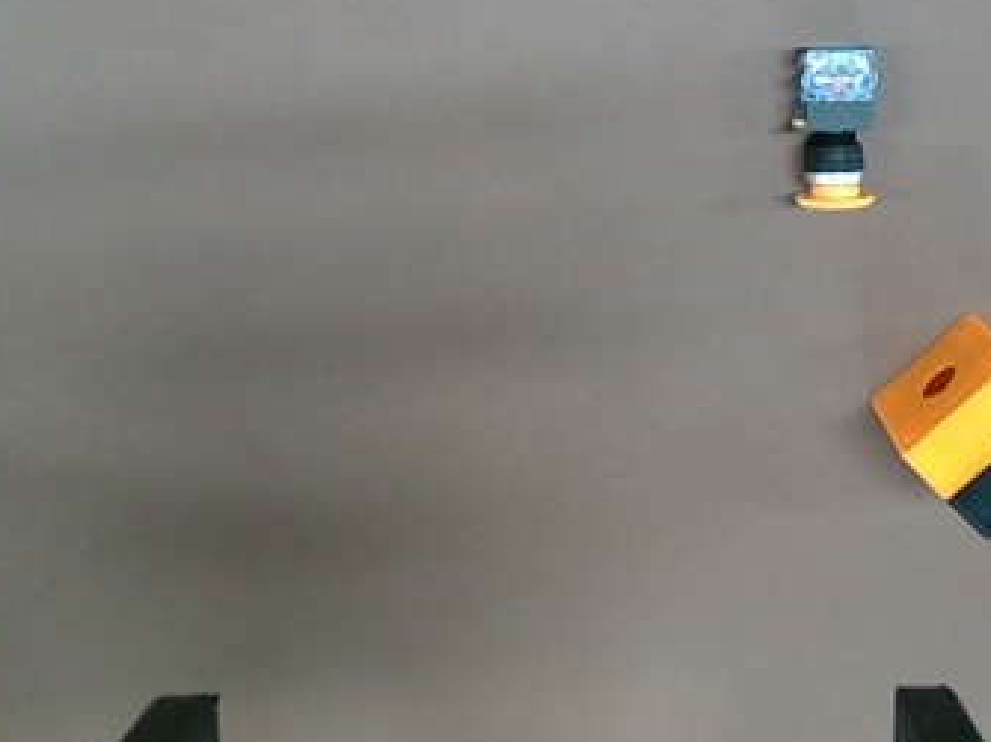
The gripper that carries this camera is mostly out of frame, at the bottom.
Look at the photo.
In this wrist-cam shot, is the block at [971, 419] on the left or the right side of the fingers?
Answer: Right, judging by the image.
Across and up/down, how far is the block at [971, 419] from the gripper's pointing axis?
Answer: Go 17.6 centimetres to the right and 4.5 centimetres down.
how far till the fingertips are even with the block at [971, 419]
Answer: 37.9 centimetres in the pointing direction.
